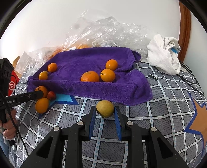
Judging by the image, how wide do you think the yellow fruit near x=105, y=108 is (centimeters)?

Best guess: 2.5 cm.

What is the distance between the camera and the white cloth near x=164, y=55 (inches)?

Somewhere near 6.7 in.

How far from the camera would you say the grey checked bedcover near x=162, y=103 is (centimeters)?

It's roughly 12.9 cm from the lens.

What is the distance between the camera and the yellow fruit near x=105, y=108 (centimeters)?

The camera is 10.9 cm from the yellow fruit near x=105, y=108.

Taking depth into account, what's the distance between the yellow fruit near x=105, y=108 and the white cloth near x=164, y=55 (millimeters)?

About 219 mm apart.

